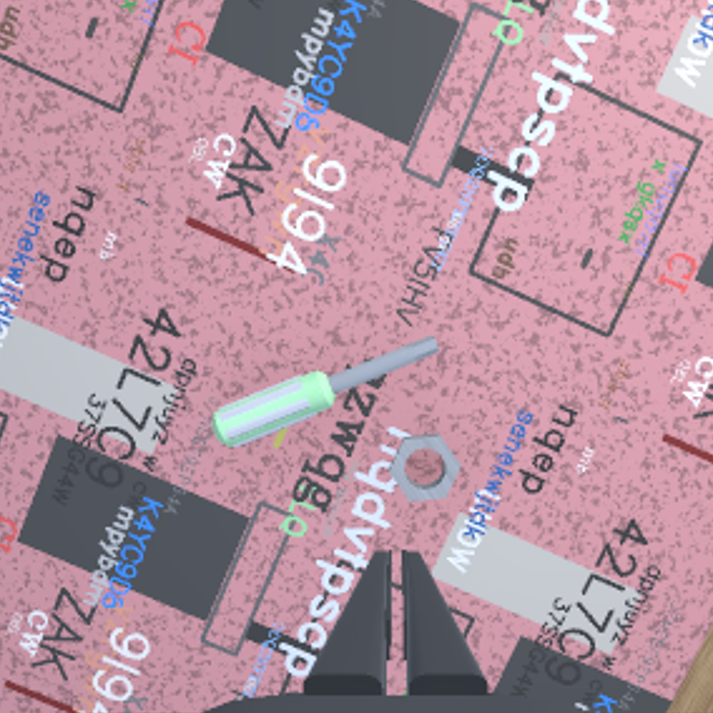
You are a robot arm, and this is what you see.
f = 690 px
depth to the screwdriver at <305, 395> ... 27.7 centimetres
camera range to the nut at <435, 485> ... 27.6 centimetres
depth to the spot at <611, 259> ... 28.8 centimetres
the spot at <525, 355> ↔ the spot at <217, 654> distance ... 18.6 centimetres
